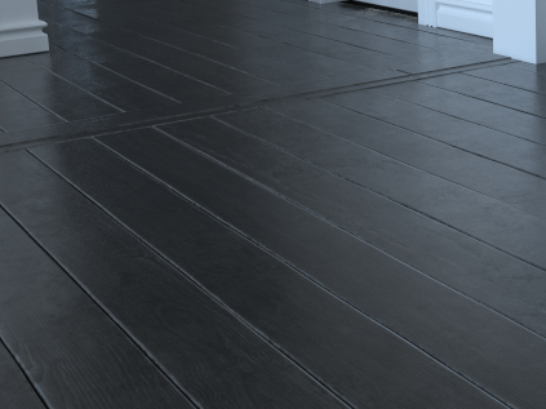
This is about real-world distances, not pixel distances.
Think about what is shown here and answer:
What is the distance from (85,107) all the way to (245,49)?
0.92 meters

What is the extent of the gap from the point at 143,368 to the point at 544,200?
993 mm

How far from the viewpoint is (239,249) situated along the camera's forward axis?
7.12 ft

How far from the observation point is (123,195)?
2.54 m

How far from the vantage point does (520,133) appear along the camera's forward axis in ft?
9.28

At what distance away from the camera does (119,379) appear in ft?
5.56

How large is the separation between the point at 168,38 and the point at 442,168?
2151 millimetres

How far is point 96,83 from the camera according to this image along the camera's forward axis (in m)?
3.73

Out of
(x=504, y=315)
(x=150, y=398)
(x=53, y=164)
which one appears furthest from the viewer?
(x=53, y=164)

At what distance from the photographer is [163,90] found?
3.56 metres

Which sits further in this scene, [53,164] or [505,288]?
[53,164]

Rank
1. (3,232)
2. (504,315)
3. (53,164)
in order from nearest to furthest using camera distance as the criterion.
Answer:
(504,315) → (3,232) → (53,164)

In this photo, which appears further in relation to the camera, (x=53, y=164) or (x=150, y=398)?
(x=53, y=164)

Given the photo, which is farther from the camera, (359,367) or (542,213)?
(542,213)

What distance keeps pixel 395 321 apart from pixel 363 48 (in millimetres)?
2360

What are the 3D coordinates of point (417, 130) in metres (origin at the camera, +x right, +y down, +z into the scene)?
(0.37, -0.19, 2.91)

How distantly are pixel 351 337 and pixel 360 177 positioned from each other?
829 mm

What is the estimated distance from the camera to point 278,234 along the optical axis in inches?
88.2

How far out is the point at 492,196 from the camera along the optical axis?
7.79 feet

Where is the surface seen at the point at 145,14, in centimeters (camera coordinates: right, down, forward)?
(-58, -86, 513)

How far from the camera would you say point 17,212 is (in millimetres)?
2481

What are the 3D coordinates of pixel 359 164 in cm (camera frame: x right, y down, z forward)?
(20, -9, 266)

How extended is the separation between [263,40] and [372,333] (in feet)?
8.74
